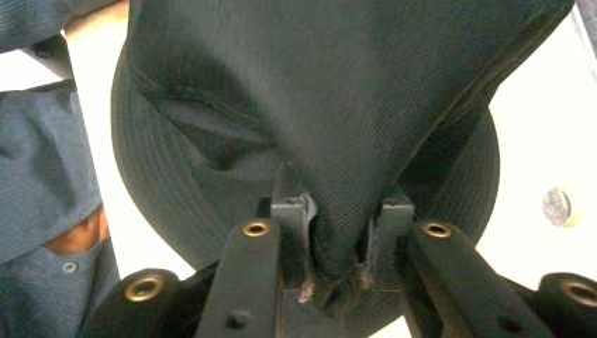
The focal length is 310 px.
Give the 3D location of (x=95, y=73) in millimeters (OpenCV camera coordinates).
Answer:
(-248, -116, 371)

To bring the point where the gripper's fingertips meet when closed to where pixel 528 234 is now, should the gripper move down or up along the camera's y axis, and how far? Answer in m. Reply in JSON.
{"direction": "down", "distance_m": 0.071}

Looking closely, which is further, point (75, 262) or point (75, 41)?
point (75, 41)

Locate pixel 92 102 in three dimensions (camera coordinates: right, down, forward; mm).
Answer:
(-248, -80, 367)

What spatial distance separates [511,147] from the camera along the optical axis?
368mm

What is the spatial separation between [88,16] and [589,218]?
0.66 meters

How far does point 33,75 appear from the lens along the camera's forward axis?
53.3 cm

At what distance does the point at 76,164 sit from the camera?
0.39m

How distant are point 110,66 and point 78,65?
1.58 inches

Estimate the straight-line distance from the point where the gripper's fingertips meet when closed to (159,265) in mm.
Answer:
307

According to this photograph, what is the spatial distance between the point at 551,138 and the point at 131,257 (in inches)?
20.39

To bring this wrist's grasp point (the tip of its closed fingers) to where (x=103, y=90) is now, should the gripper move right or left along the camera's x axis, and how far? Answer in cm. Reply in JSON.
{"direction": "left", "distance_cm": 24.5}

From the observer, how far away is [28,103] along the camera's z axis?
16.06 inches

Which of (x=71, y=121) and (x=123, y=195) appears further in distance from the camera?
(x=71, y=121)

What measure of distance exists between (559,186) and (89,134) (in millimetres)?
566

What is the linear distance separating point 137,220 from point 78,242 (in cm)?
8.3

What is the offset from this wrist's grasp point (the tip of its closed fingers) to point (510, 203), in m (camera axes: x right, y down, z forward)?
(0.244, 0.035, 0.250)

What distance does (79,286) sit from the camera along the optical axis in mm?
347

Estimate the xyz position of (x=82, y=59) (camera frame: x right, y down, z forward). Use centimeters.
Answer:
(-26.5, -13.4, 37.3)

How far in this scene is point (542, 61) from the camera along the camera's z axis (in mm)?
379

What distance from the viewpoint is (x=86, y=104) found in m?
0.37

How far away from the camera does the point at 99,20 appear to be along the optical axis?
37.8 cm

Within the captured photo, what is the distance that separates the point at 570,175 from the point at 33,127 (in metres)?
0.67

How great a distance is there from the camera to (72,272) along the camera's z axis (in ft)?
1.11

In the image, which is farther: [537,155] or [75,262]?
[537,155]
